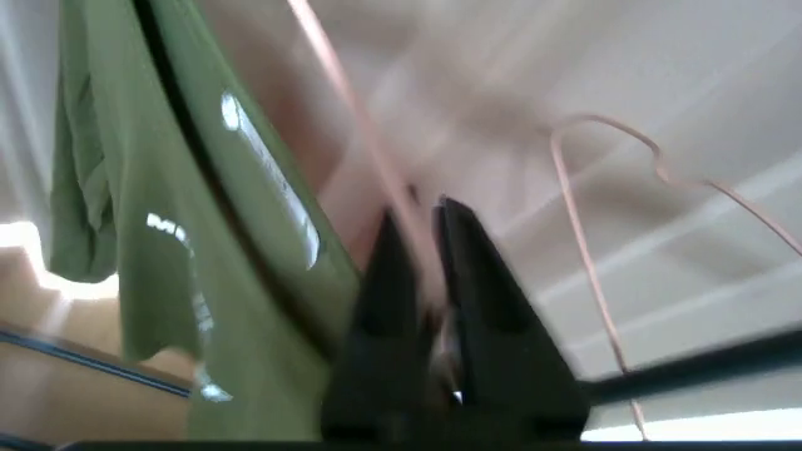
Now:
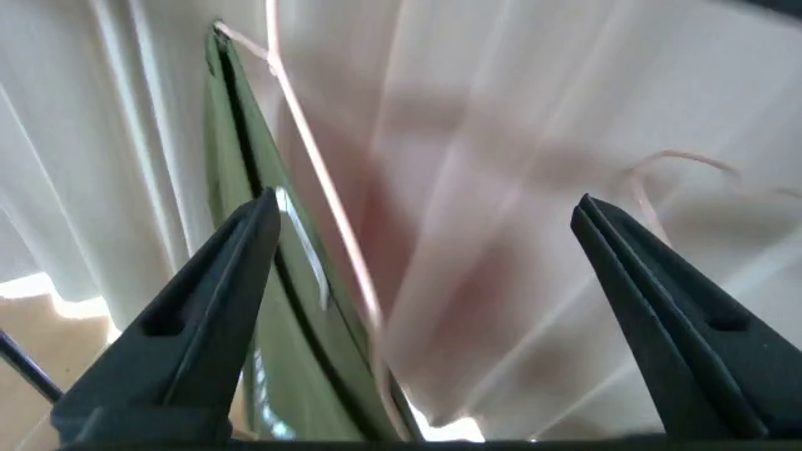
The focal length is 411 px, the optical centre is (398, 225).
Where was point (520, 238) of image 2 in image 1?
[440, 184]
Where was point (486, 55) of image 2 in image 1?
out of view
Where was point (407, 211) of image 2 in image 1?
[325, 136]
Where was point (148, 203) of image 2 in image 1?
out of view
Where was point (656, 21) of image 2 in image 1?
out of view
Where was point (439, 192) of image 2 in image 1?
[364, 121]
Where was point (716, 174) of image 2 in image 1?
[633, 151]
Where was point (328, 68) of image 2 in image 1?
out of view
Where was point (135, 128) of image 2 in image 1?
out of view
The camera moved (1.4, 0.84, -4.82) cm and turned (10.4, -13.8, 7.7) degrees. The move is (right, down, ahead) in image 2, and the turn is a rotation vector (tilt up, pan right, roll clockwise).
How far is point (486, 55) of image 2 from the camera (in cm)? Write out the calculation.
Match in image 1: out of view, so can't triangulate
Estimated depth ≈ 38.9 cm
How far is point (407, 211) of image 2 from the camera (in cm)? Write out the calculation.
Match in image 1: (325, 136)
Lens distortion: small
Without the rotation = (325, 136) rotated by (-10.4, 13.8, -7.7) degrees = (419, 216)
Disparity in x = 419 − 407 = 12 px
Pixels from centre = 419 − 398 = 21 px
Depth = (focal length × move right − pixels from centre × move ahead) ÷ disparity = (411 × 1.4 − 21 × (-4.82)) ÷ 12 = (575.4 − (-101.22)) ÷ 12 = 676.62 ÷ 12 = 56.4 cm
